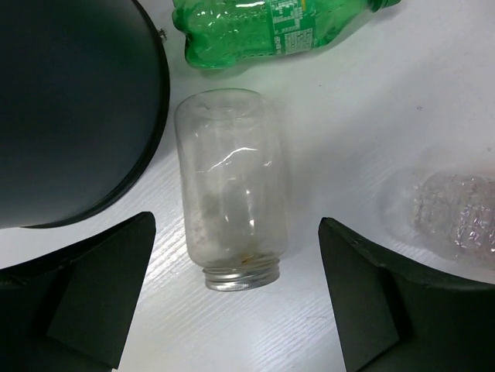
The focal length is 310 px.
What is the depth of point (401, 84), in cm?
24.2
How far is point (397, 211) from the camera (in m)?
0.239
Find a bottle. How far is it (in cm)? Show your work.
Pixel: (230, 159)
Endpoints: (182, 194), (286, 184)
Span in pixels = sqrt((286 - 182)**2 + (194 - 184)**2) = 104 px
Actual span ~ 8.6 cm
Depth = focal length * actual span / span in pixels = 310 * 8.6 / 104 = 25.6 cm
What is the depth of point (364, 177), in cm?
24.2
